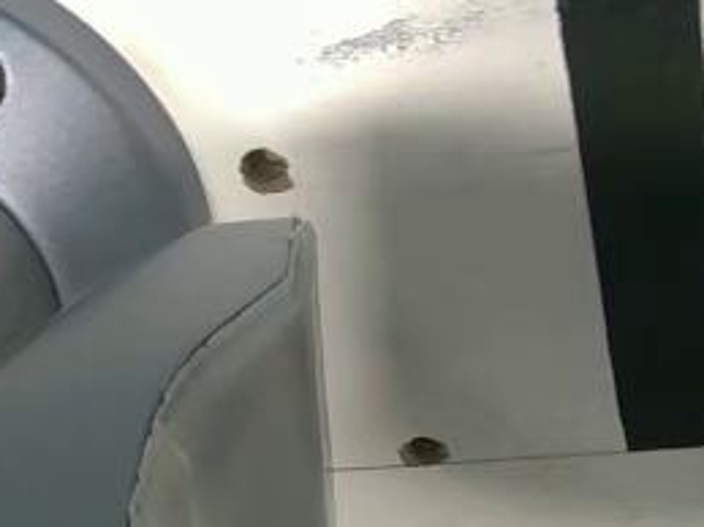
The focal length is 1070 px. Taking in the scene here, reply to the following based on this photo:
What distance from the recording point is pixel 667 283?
0.186 m

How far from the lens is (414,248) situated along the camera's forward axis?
0.189 metres

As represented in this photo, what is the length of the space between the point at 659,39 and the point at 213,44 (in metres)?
0.069

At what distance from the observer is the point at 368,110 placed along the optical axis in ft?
0.574

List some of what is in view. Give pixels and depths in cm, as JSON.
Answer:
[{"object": "strip", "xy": [637, 80], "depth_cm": 16.6}]

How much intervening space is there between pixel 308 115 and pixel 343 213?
0.064ft

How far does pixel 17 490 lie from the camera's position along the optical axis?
0.080m

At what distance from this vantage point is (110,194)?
0.171 meters

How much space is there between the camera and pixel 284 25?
168 millimetres

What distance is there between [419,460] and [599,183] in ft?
0.241

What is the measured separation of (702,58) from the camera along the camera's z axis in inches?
6.39

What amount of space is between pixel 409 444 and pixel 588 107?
82 millimetres

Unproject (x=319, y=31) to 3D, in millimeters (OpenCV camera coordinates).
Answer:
(-5, -36, 168)

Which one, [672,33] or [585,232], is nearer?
[672,33]

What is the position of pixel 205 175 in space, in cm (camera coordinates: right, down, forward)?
(-2.6, -1.5, 18.6)

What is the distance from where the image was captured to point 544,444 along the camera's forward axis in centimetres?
21.1
